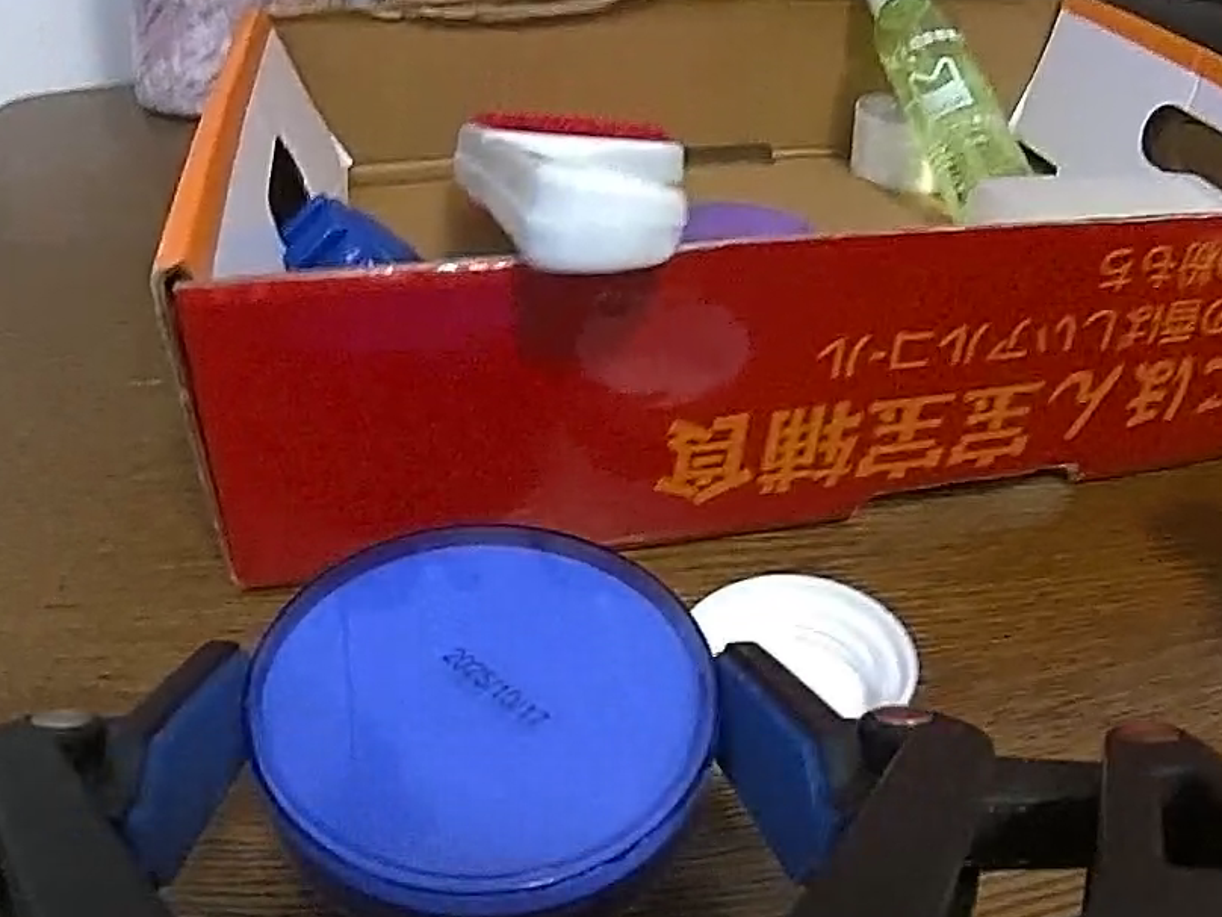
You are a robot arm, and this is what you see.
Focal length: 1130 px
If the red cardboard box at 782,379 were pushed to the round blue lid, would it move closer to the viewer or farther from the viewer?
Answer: Closer.
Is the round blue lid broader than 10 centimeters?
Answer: No.
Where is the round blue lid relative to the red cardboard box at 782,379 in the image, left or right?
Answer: Left.
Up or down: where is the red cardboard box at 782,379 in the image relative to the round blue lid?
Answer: Up.
